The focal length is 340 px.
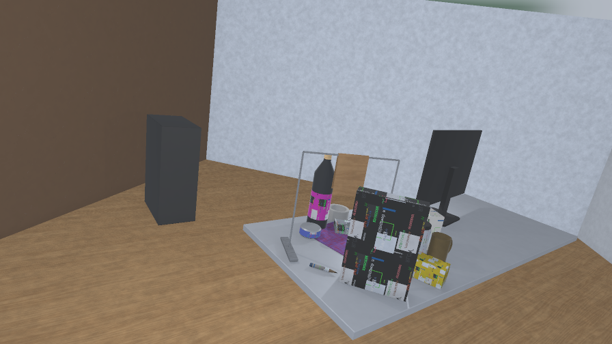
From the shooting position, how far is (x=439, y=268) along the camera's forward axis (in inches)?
43.74

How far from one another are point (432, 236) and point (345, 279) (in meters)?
0.428

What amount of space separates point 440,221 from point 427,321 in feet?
3.946

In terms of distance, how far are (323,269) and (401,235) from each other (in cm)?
28.9

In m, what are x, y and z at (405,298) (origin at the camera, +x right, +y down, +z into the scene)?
(0.299, 0.381, 1.028)

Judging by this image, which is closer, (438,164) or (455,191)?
(438,164)

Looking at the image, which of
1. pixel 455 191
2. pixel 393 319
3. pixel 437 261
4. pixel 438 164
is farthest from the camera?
pixel 455 191

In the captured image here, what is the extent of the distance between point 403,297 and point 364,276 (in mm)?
128

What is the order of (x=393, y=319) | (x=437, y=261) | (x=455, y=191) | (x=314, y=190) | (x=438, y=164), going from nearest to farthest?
(x=393, y=319) → (x=437, y=261) → (x=314, y=190) → (x=438, y=164) → (x=455, y=191)

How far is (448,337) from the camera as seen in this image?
212.3cm

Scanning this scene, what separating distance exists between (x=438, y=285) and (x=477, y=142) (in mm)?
1067

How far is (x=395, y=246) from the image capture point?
3.288 feet

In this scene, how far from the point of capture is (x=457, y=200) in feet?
7.122

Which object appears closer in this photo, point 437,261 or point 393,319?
point 393,319

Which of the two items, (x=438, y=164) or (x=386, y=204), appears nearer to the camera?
(x=386, y=204)

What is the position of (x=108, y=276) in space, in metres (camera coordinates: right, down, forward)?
(-1.271, 0.674, 2.196)

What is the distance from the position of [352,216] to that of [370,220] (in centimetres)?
5.3

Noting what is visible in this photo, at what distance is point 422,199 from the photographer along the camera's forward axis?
5.219 feet

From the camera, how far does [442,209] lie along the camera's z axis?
175.4 centimetres

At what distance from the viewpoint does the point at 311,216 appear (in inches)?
56.20

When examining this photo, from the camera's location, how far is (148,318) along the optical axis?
1.903m

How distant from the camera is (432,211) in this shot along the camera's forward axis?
1401 mm

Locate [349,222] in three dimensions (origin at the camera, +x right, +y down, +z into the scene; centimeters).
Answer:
(18.8, 21.8, 148.2)
